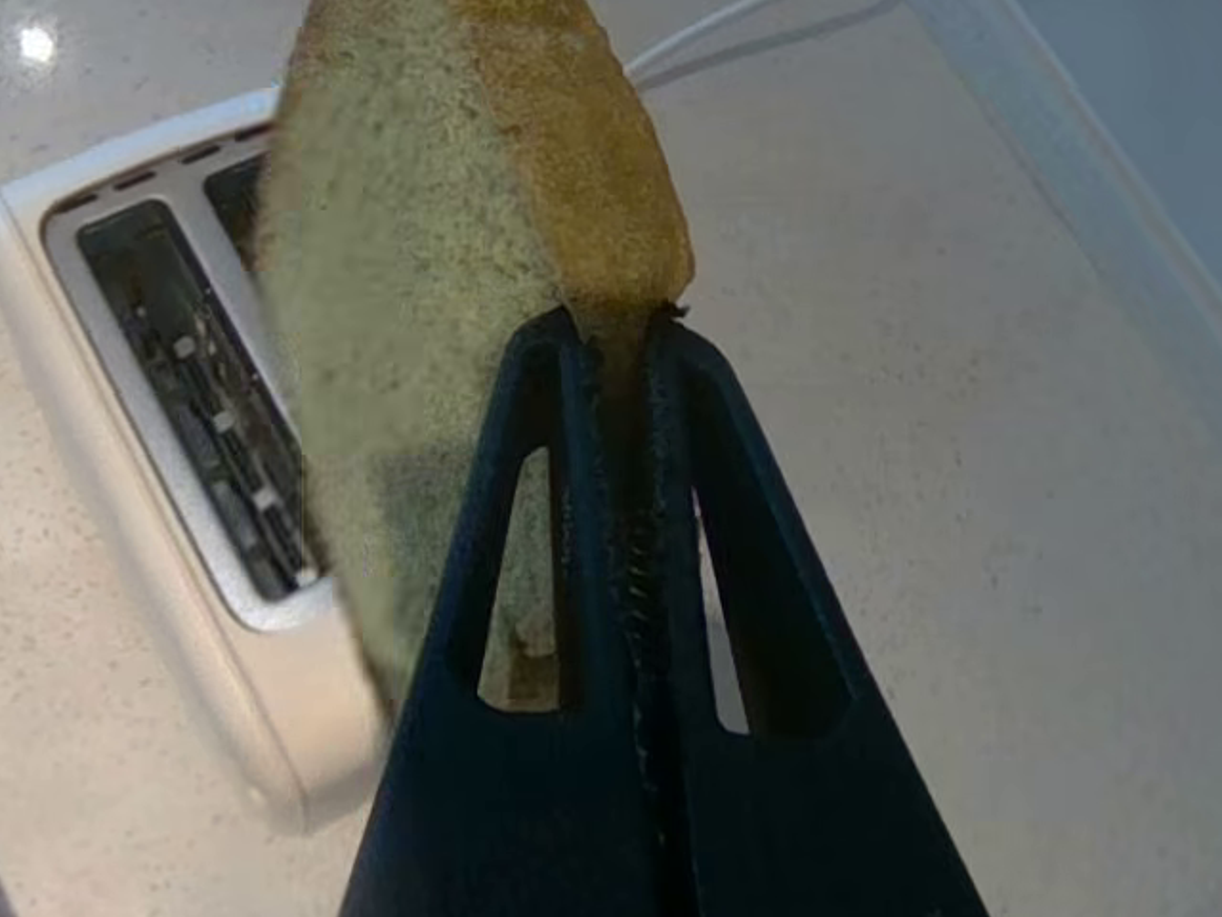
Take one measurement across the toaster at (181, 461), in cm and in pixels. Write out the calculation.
Physical span ≈ 19.4 cm
Edges: (126, 134), (231, 757)
Span in pixels = √((231 - 126)² + (757 - 134)²) = 632 px
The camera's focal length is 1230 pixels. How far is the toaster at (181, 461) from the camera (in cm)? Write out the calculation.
Depth = focal length · physical span / span in pixels = 1230 · 19.4 / 632 = 37.8 cm
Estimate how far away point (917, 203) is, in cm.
64.4
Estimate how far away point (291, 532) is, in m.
0.36
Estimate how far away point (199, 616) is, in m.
0.34
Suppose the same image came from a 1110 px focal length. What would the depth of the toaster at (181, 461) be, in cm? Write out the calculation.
Depth = focal length · physical span / span in pixels = 1110 · 19.4 / 632 = 34.1 cm
